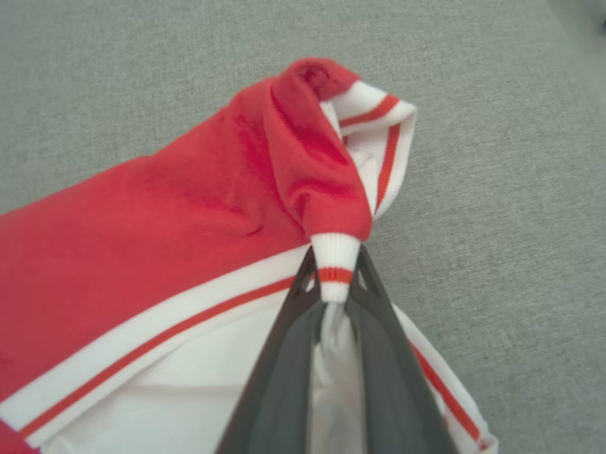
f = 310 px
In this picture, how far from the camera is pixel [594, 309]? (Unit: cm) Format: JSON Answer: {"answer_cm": 11.9}
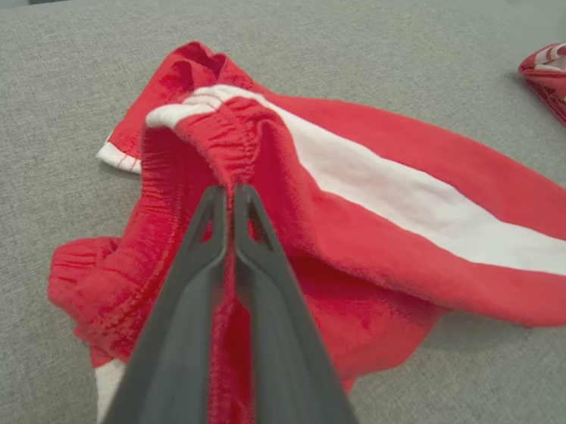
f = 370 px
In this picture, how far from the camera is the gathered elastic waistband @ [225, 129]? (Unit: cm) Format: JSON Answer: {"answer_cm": 11.3}
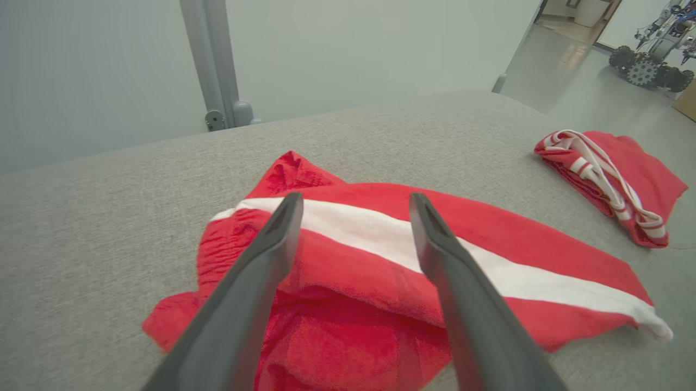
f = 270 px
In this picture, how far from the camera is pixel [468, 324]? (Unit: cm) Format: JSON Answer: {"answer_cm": 6.1}
